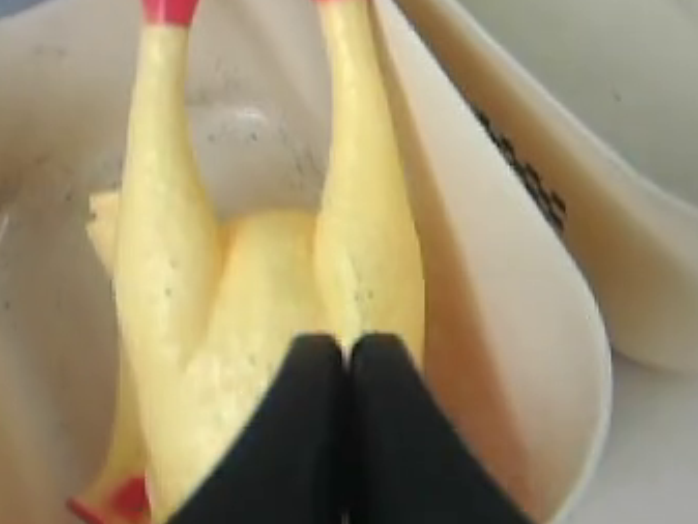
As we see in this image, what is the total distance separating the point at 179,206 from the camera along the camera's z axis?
0.284 metres

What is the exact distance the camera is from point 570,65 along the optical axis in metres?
0.434

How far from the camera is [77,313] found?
0.399 meters

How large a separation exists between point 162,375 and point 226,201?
0.143m

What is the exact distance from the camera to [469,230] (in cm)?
28.4

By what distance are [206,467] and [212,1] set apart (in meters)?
0.167

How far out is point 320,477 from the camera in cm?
8.8

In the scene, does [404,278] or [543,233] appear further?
[404,278]

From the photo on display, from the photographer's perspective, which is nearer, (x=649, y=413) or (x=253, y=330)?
(x=253, y=330)

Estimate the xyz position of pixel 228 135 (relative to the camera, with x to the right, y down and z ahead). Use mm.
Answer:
(-50, -53, 423)

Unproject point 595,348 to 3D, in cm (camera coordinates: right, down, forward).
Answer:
(5.5, 1.9, 23.5)

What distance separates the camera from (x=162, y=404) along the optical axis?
0.285 m

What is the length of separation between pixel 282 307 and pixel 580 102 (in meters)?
0.202

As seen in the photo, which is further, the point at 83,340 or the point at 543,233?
the point at 83,340

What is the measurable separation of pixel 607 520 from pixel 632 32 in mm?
206

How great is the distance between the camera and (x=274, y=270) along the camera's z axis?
0.936ft

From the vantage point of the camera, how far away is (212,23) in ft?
1.212

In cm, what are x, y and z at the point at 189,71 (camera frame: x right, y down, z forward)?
(-6.3, -7.5, 39.4)

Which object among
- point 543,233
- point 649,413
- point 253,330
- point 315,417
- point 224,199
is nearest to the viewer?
point 315,417

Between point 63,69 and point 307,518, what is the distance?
320mm

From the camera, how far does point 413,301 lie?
0.286 metres

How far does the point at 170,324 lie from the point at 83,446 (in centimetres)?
11.5

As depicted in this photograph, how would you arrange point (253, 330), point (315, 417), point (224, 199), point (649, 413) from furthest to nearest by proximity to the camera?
point (224, 199) → point (649, 413) → point (253, 330) → point (315, 417)
